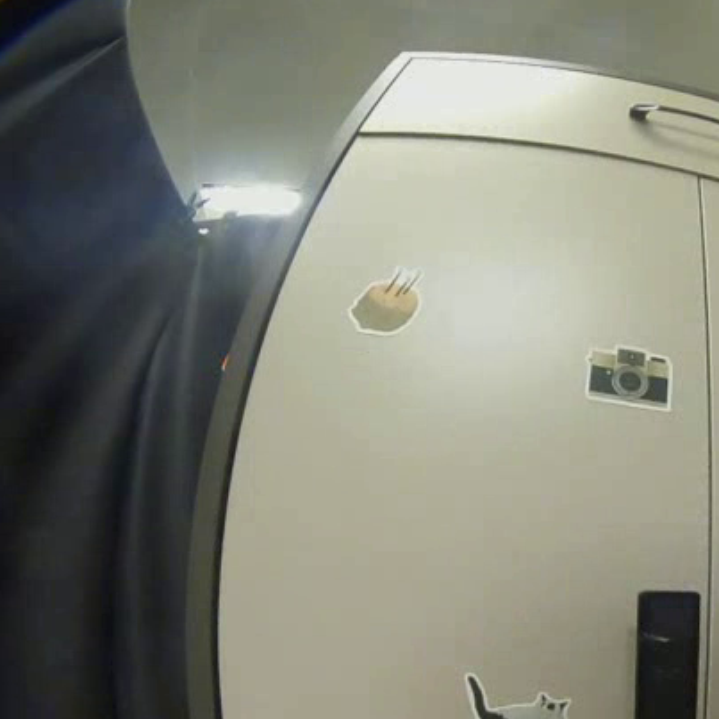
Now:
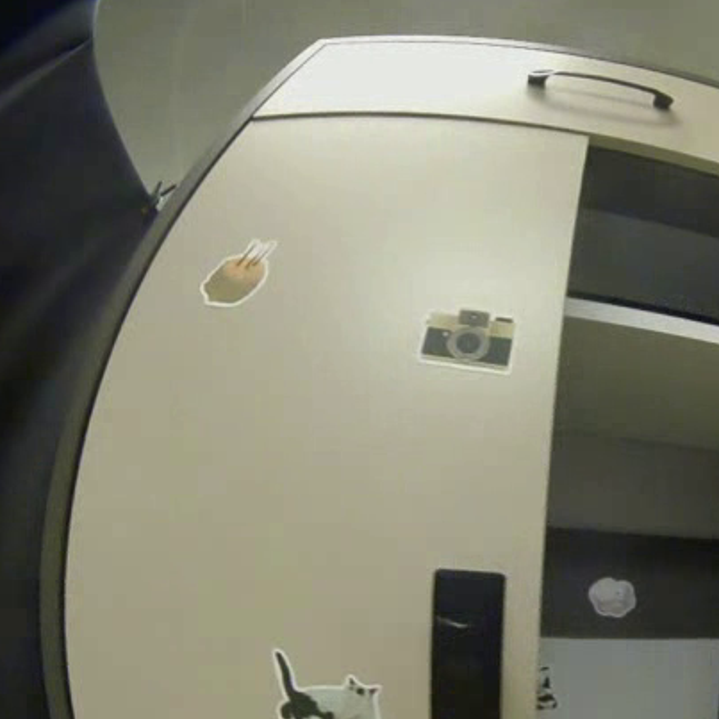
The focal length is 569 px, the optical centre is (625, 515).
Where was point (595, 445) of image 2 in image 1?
hidden
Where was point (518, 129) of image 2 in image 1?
[631, 165]
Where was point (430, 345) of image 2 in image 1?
[596, 382]
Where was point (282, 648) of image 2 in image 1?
[474, 672]
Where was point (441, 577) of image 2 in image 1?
[644, 597]
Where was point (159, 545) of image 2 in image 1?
[328, 577]
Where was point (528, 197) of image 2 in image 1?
[656, 236]
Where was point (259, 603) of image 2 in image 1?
[446, 631]
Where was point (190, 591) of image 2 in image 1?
[367, 623]
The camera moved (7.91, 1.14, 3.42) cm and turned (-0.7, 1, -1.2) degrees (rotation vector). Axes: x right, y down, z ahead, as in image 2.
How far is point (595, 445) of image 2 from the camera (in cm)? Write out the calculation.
Match in image 1: hidden, so can't triangulate
Depth by eye ≈ 62.1 cm
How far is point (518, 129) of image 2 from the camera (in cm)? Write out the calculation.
Match in image 1: (631, 165)
Lens distortion: too large to triangulate
Depth by eye ≈ 30.4 cm
